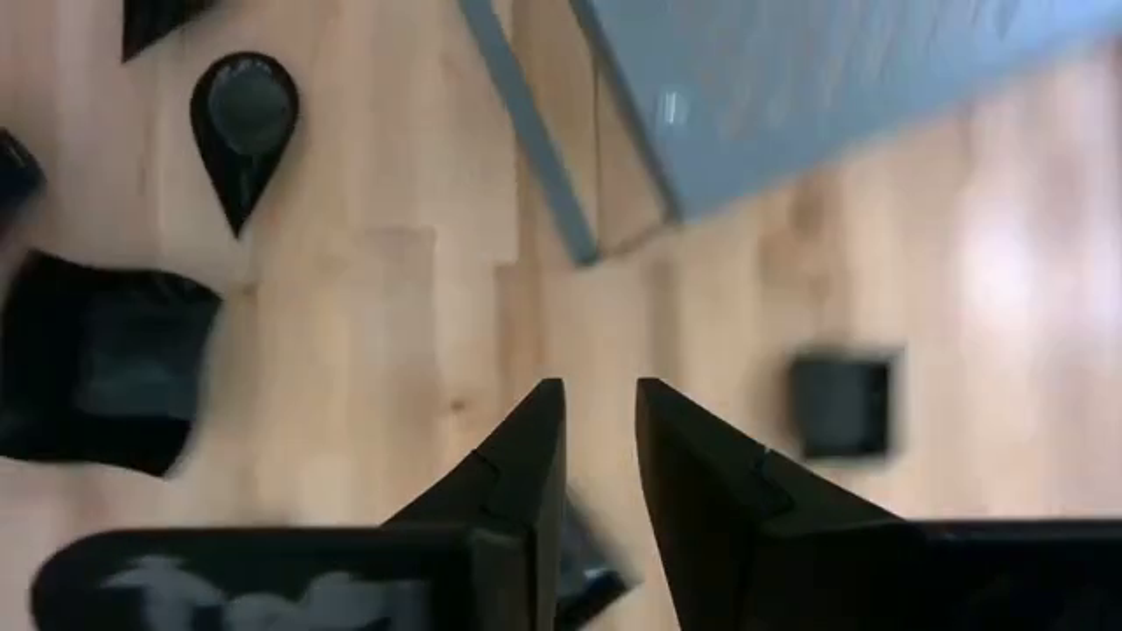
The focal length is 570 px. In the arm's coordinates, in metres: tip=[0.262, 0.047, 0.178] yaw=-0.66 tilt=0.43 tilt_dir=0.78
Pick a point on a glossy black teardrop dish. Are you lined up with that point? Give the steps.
Glossy black teardrop dish: pixel (248, 97)
Going straight down, the gripper lands at: (555, 375)
Error right in the picture ≈ -0.155 m
Error up in the picture ≈ 0.138 m
Picture right, in the arm's axes = (cos(yaw), sin(yaw)) = (cos(-0.66), sin(-0.66)) = (0.790, -0.613)
Picture up, in the arm's axes = (-sin(yaw), cos(yaw)) = (0.613, 0.790)
Move = error right · picture right + error up · picture up = -0.155 · (0.790, -0.613) + 0.138 · (0.613, 0.790) = (-0.038, 0.204) m
Target = tip + move = (0.262, 0.047) + (-0.038, 0.204) = (0.224, 0.251) m
Length of the move = √((-0.038)² + 0.204²) = 0.208 m
Lined up (within 0.02 m)? 0.208 ≥ 0.02, so no
